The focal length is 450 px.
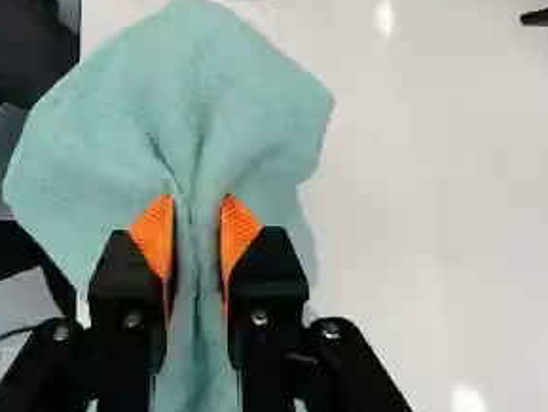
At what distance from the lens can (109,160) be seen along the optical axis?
0.17 metres

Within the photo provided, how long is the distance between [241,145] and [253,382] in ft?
0.28

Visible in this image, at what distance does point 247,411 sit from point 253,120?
10.3 cm

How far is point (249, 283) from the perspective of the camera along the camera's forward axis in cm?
13.7

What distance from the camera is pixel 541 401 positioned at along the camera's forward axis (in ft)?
1.37

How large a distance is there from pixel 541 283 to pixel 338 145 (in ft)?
0.65

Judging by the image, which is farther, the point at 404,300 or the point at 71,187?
the point at 404,300

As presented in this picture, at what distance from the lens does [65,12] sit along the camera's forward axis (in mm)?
1218

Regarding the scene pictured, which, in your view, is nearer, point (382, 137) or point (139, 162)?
point (139, 162)

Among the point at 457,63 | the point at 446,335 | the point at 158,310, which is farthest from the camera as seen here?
the point at 457,63

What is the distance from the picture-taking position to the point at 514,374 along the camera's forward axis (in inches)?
16.45

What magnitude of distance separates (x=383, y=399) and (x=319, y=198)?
313mm

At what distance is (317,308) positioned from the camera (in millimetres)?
409

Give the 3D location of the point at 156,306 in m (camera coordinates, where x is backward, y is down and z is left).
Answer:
(-0.128, 0.028, 0.033)

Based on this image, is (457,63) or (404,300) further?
(457,63)

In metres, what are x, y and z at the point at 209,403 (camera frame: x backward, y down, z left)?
(-0.174, 0.071, 0.024)

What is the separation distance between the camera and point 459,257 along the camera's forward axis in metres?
0.43

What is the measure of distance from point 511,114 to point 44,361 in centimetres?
46.2

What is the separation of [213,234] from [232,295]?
3.6 cm

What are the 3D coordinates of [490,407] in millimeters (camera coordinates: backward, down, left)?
(-411, 152, -163)

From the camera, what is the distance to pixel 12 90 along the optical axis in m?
0.61

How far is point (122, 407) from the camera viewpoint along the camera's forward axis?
106 mm

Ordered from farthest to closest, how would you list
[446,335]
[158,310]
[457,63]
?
[457,63]
[446,335]
[158,310]
